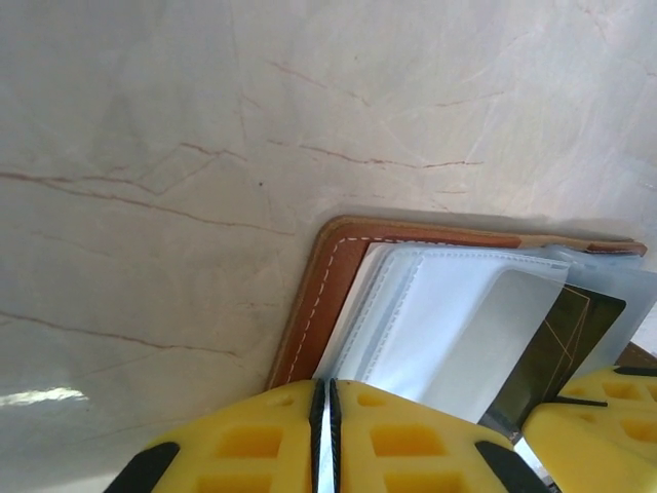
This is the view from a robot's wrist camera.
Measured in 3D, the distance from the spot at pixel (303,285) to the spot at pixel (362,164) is 2.5 centimetres.
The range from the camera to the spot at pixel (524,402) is 13.4 centimetres.
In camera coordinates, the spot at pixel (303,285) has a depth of 7.7 centimetres.
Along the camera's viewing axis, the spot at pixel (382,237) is 7.8 centimetres out.
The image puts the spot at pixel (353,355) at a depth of 9.1 centimetres.
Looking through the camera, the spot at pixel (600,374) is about 14.2 centimetres away.
